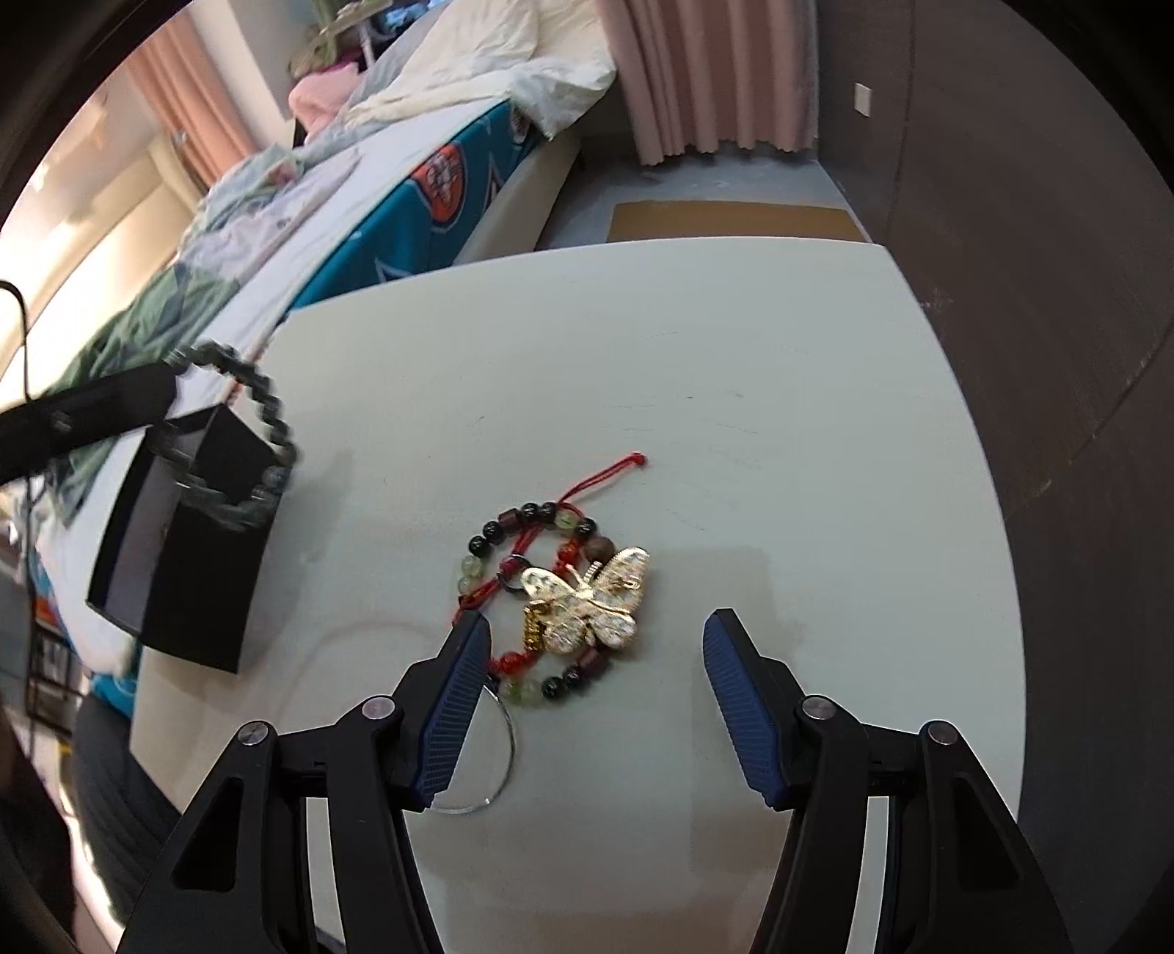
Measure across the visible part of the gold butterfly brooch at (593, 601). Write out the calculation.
True span ≈ 3.8 cm
Endpoints: (526, 607), (642, 597)
Span in pixels = sqrt((642 - 526)^2 + (607 - 597)^2) = 116 px
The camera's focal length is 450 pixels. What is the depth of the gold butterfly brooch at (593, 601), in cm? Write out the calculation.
Distance from the camera = focal length * true span / span in pixels = 450 * 3.8 / 116 = 14.7 cm
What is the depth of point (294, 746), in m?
0.06
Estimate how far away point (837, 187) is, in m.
1.01
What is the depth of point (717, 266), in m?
0.21
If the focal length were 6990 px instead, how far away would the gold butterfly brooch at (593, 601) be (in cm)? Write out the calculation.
Distance from the camera = focal length * true span / span in pixels = 6990 * 3.8 / 116 = 229.0 cm
